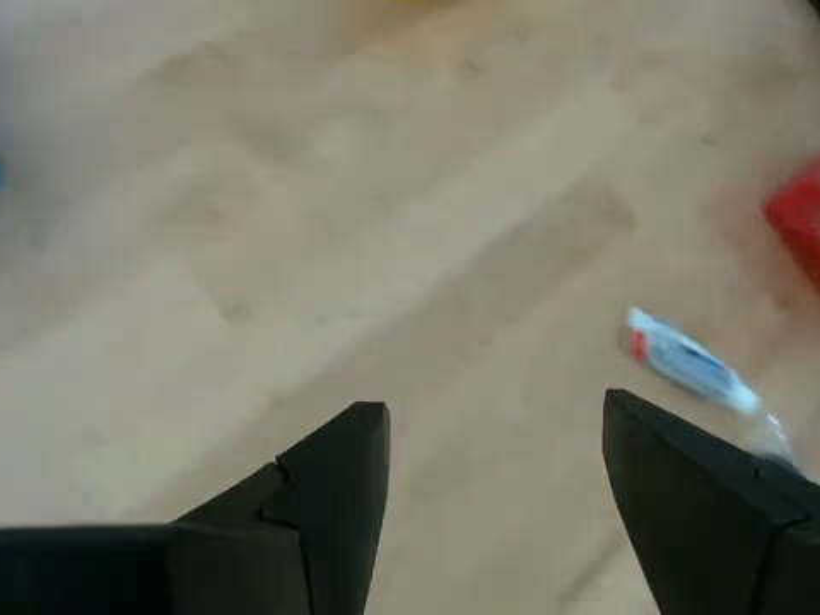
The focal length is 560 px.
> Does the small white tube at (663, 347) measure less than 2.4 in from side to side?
yes
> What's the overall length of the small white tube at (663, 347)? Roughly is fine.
4 in
